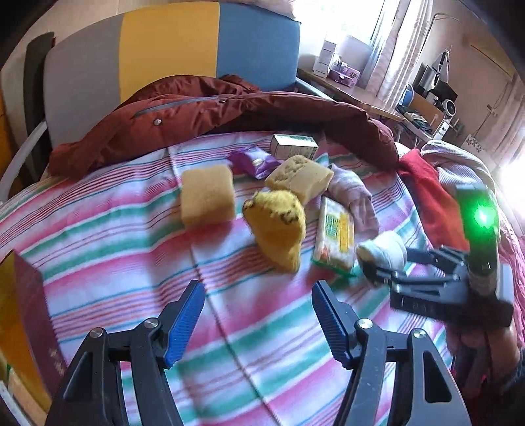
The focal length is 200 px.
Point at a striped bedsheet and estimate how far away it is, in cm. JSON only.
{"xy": [108, 242], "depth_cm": 17.5}
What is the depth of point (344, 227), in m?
0.23
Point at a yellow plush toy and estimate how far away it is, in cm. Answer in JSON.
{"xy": [274, 215], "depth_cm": 15.9}
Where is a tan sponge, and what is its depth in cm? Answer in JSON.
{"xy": [206, 194], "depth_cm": 19.1}
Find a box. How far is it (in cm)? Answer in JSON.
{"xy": [285, 147], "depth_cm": 28.4}
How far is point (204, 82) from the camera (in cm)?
34.2
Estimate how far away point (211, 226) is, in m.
0.21
